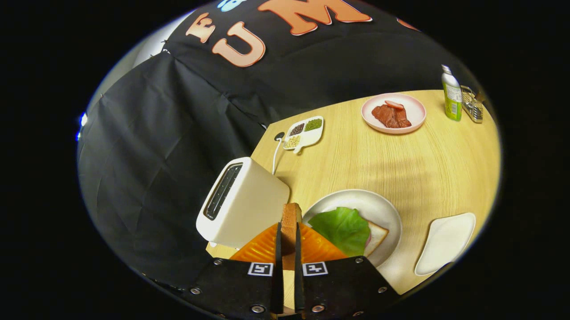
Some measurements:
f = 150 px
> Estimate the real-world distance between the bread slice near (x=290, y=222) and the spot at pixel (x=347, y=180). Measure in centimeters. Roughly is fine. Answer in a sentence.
In the real scene, the bread slice near (x=290, y=222) and the spot at pixel (x=347, y=180) are separated by 22 centimeters, point to point.
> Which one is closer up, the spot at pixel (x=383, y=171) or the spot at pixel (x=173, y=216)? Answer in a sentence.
Between the spot at pixel (x=383, y=171) and the spot at pixel (x=173, y=216), the one more in the foreground is the spot at pixel (x=383, y=171).
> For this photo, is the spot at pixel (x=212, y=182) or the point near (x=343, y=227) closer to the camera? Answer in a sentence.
When the spot at pixel (x=212, y=182) and the point near (x=343, y=227) are compared by distance to the camera, the closer is the point near (x=343, y=227).
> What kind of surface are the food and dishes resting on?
A light wooden table
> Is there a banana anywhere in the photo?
No, there is no banana in view.
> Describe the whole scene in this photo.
A robot gripper with orange fingers reaches over a light wooden table holding a white toaster, a plate with bread and lettuce, and a pink-rimmed plate of reddish slices of food. A divided dish, a green and white bottle and a white tray-like item are also on the table. Behind it hangs dark fabric with large orange letters on it.
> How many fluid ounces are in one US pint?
There are 16 US fluid ounces in one US pint.
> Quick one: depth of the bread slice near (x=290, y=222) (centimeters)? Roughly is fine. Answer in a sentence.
The range from the camera to the bread slice near (x=290, y=222) is 13 centimeters.
